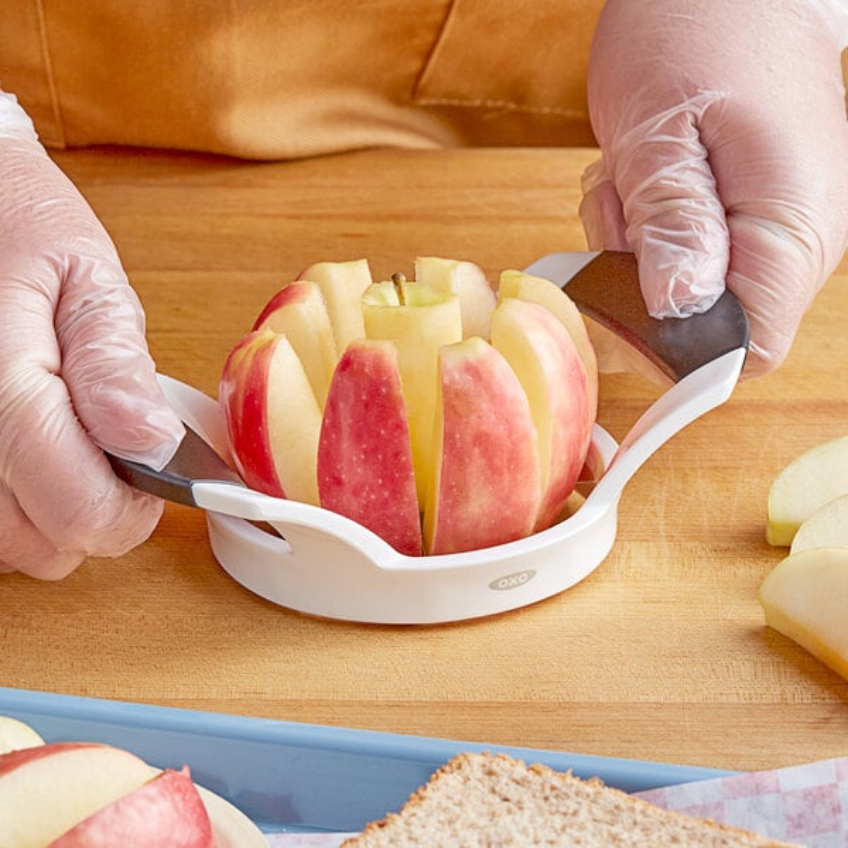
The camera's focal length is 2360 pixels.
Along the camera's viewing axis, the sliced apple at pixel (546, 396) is 62.0 cm out.
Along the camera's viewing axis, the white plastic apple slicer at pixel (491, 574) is 60.6 cm out.
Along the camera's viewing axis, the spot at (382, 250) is 80.6 cm out.
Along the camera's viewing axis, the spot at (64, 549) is 62.4 cm out.
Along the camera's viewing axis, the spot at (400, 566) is 59.8 cm out.
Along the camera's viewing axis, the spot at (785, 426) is 70.3 cm out.
